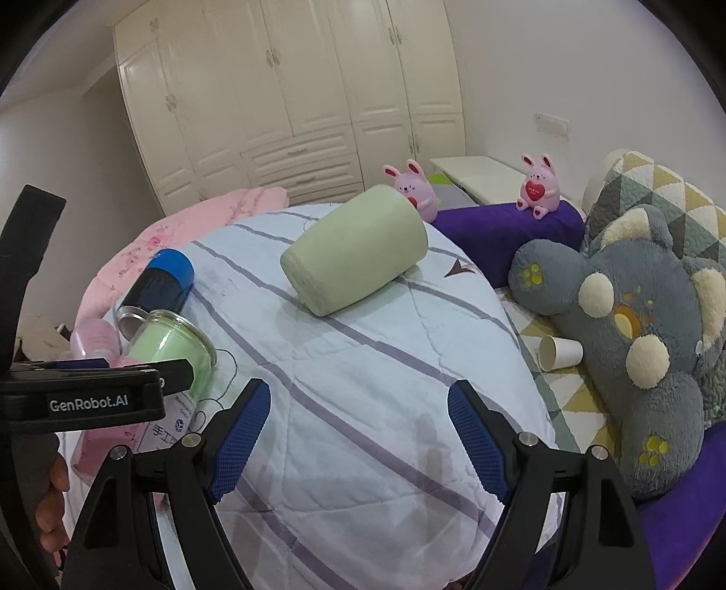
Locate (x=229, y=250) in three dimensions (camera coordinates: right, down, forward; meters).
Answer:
(-0.183, -0.087, 0.365)

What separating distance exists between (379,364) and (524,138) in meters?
1.420

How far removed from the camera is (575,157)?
0.697 m

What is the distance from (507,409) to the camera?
14.1cm

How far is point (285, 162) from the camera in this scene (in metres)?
1.678

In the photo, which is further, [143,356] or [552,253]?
[552,253]

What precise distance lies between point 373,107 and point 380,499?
77.43 inches

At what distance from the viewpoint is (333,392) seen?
168mm

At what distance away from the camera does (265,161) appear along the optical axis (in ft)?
5.435

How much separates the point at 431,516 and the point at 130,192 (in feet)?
12.263

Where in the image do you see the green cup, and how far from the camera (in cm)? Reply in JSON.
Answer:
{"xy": [354, 249], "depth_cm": 19.7}

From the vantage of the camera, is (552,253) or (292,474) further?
(552,253)

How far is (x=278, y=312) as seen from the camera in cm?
24.0

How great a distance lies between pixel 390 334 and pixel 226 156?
78.77 inches

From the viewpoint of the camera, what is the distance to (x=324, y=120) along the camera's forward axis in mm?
1516

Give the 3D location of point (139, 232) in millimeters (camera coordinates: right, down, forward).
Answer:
(-2530, -922, 2434)

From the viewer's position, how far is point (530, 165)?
54.3 centimetres

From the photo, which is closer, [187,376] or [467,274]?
[187,376]
